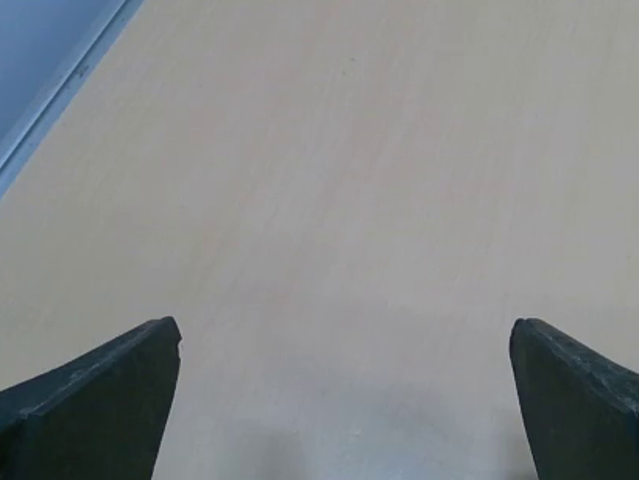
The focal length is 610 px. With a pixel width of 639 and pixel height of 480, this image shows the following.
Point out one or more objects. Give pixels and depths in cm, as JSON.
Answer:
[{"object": "metal strip", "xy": [42, 114], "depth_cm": 32.1}]

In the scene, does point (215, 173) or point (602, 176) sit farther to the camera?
point (215, 173)

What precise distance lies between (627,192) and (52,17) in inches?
12.21

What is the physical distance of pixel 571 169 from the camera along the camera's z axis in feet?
0.74

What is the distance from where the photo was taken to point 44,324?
0.24 m

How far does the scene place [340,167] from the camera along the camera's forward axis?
9.75 inches

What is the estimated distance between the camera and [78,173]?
0.27m

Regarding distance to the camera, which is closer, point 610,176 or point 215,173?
point 610,176

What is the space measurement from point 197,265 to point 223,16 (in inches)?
5.56

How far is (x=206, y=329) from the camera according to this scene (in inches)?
8.75

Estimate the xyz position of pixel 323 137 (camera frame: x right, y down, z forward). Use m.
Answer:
(0.002, -0.042, 0.257)

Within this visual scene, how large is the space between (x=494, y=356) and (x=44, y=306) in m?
0.17

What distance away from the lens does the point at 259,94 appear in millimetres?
278

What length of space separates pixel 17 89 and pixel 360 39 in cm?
18.5

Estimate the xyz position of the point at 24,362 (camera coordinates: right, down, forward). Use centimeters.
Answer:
(-10.8, 4.5, 23.0)

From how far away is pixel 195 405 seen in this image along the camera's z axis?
0.21m

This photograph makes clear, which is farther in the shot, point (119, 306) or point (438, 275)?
point (119, 306)

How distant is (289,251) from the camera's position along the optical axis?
232 mm
